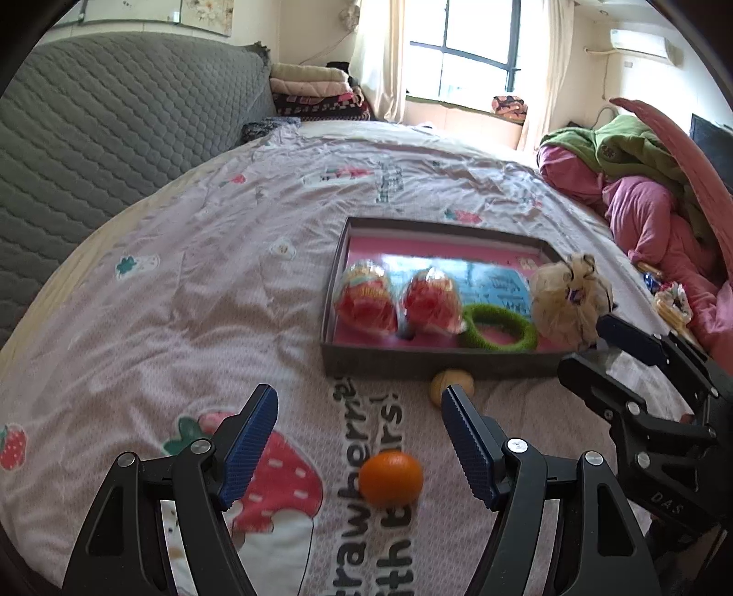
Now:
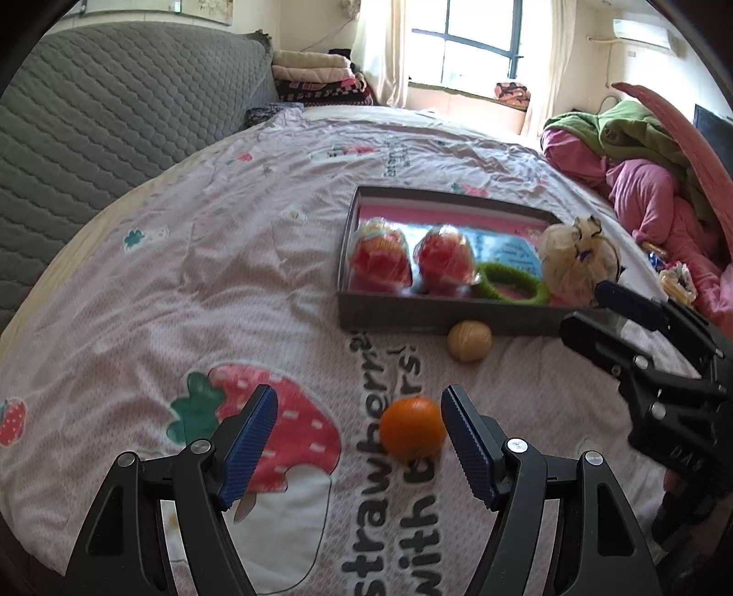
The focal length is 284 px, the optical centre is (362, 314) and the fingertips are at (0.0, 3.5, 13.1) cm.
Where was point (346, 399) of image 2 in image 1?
[328, 448]
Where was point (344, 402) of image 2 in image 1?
[326, 452]
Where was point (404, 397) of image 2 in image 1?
[384, 447]
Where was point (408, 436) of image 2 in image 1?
[386, 487]
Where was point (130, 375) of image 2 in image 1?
[125, 416]
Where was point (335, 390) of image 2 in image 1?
[317, 440]
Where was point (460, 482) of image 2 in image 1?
[435, 527]
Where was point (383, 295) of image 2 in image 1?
[366, 347]
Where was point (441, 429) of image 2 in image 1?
[417, 480]
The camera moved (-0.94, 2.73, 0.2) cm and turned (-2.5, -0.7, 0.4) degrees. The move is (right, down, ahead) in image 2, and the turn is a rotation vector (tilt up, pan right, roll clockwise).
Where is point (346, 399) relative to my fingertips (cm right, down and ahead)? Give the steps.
Same point in image 1: (328, 448)
Lens distortion: too large to triangulate
Estimated depth ≈ 17.0 cm
Right of the camera = (x − centre x) × depth / focal length = (346 − 362) × 17.0 / 284 = -1.0 cm
Down from the camera = (y − centre y) × depth / focal length = (399 − 314) × 17.0 / 284 = 5.1 cm
Offset = (right, down, depth) − fingertips = (-1.0, 5.1, 17.0) − (0.0, 3.5, 13.1) = (-1.0, 1.6, 3.9) cm
Would the fingertips close on that exact spot? no
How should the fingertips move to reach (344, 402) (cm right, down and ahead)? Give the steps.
Same point in image 1: (326, 452)
Lens distortion: too large to triangulate
Estimated depth ≈ 16.8 cm
Right of the camera ≈ -1.1 cm
Down from the camera ≈ 5.4 cm
Offset = (right, down, depth) − fingertips = (-1.1, 5.4, 16.8) − (0.0, 3.5, 13.1) = (-1.1, 1.9, 3.7) cm
Would the fingertips close on that exact spot? no
